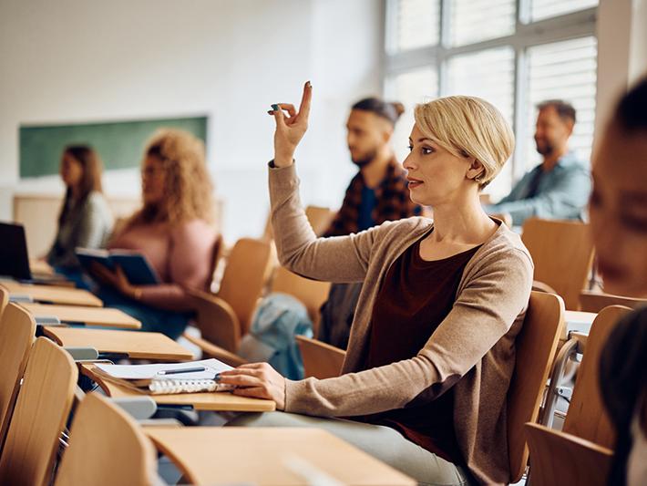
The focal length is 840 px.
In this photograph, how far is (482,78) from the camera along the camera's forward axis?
7.23 meters

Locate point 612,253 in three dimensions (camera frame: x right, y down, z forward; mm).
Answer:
(390, 15, 1130)

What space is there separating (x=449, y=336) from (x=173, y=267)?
8.56 ft

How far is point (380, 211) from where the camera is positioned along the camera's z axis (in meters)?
3.83

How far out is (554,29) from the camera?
633 cm

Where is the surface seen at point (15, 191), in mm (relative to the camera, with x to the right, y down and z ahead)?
(-2688, -454, 7320)

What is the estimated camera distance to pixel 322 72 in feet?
27.6

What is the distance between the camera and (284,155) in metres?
2.30

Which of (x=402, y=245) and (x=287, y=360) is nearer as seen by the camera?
(x=402, y=245)

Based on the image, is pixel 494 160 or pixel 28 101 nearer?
pixel 494 160

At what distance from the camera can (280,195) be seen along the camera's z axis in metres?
2.35

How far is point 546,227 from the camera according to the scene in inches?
149

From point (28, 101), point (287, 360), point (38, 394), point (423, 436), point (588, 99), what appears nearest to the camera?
point (38, 394)

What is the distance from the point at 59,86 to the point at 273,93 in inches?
79.7

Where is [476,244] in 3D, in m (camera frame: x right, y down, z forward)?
(0.38, 0.00, 2.09)

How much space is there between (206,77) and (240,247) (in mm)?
4200

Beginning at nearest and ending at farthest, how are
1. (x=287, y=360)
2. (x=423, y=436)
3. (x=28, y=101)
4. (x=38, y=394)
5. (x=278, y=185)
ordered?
1. (x=38, y=394)
2. (x=423, y=436)
3. (x=278, y=185)
4. (x=287, y=360)
5. (x=28, y=101)

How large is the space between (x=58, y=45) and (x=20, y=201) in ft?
4.71

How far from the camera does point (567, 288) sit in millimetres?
3615

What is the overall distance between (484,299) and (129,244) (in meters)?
2.79

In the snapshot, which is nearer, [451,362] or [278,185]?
[451,362]

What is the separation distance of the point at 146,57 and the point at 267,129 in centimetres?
133

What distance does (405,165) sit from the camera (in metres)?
2.11
